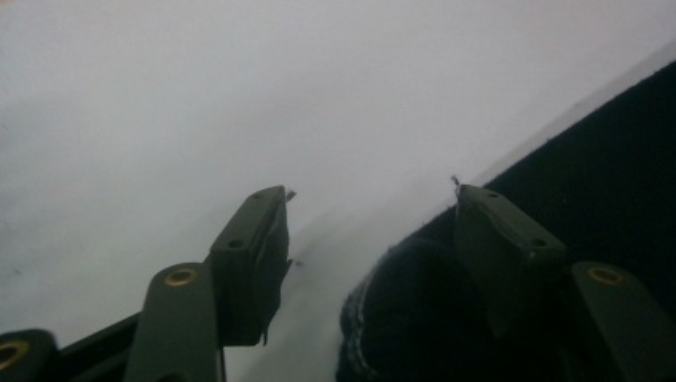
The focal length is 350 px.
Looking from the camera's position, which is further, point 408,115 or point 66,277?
point 408,115

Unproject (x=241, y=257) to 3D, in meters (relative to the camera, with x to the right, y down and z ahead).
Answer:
(-0.020, 0.014, 0.071)

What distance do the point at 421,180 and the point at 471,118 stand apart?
39 mm

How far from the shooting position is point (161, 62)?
164 millimetres

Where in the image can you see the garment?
[399,311]

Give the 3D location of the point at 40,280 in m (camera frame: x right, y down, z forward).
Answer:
(-0.101, 0.031, 0.116)

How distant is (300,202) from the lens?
5.09 inches

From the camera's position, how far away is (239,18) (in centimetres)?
17.8

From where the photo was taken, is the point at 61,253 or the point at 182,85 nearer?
the point at 61,253

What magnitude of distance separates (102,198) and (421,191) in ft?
0.398

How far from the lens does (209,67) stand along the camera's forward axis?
0.531ft

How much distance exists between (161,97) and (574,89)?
18.5 centimetres

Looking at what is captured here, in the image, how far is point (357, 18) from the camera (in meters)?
0.177

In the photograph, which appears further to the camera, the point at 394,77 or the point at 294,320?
the point at 394,77

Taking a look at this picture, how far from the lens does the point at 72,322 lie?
0.361 feet

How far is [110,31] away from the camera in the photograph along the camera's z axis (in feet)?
0.574

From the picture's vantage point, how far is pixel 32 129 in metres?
0.147

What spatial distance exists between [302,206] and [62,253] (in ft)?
0.280
